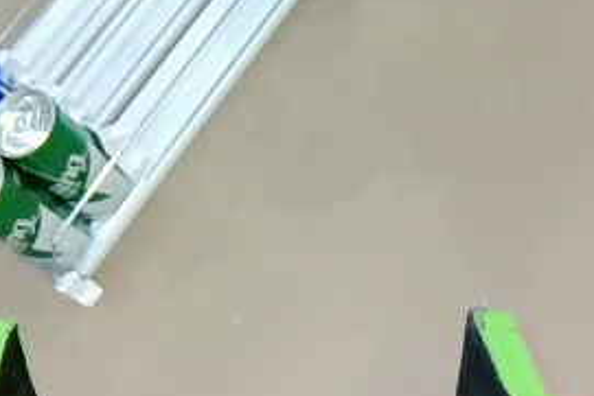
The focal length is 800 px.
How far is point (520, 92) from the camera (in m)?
0.585
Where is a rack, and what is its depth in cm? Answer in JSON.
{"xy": [139, 1], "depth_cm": 71.9}
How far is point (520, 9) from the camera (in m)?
0.617
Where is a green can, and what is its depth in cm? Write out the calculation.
Pixel: (36, 136)
Edge pixels: (33, 183), (82, 127)
Size in the image = sqrt((82 - 33)^2 + (183 - 127)^2) = 74 px
Actual size ≈ 5.2 cm
Distance from the camera = focal length * actual size / size in the image = 800 * 5.2 / 74 = 56.2 cm
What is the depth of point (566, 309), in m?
0.503
